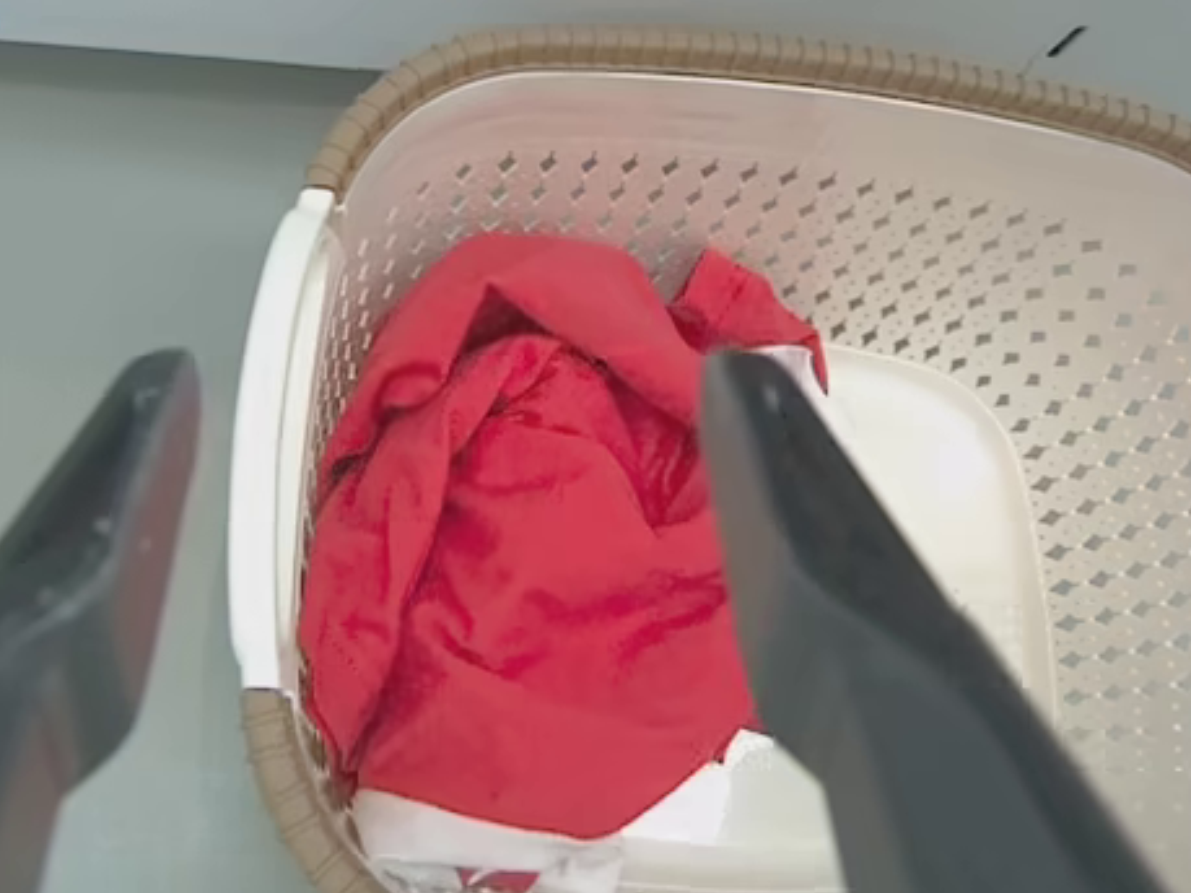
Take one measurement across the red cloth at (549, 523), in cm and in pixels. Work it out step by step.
Actual size ≈ 15.3 cm
Endpoints: (495, 822), (601, 245)
Size in the image = √((601 - 495)² + (822 - 245)²) = 587 px
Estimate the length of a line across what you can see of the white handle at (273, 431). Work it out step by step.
Actual size ≈ 11.4 cm
Endpoints: (247, 686), (297, 203)
Size in the image = √((297 - 247)² + (686 - 203)²) = 486 px
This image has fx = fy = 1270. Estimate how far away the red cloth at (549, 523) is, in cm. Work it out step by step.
Distance = focal length × actual size / size in the image = 1270 × 15.3 / 587 = 33.1 cm
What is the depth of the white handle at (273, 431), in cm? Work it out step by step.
Distance = focal length × actual size / size in the image = 1270 × 11.4 / 486 = 29.8 cm
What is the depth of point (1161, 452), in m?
0.394
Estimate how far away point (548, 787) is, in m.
0.300
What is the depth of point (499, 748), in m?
0.301
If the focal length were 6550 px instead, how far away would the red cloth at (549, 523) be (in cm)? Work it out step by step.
Distance = focal length × actual size / size in the image = 6550 × 15.3 / 587 = 170.7 cm
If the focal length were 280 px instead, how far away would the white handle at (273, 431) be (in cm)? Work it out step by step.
Distance = focal length × actual size / size in the image = 280 × 11.4 / 486 = 6.6 cm
